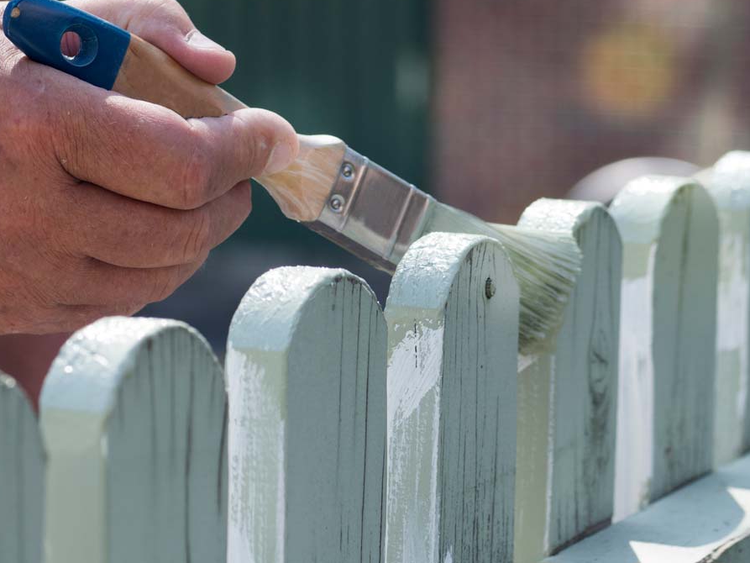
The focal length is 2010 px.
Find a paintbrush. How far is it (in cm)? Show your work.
Pixel: (315, 171)
Edges: (7, 9), (567, 301)
Size in the image = √((567 − 7)² + (301 − 9)²) = 632 px
Real size ≈ 20.0 cm
Distance from the camera = focal length × real size ÷ size in the image = 2010 × 20.0 ÷ 632 = 63.6 cm
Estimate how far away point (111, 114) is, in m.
0.587
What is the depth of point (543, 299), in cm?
62.2
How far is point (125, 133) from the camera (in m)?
0.588
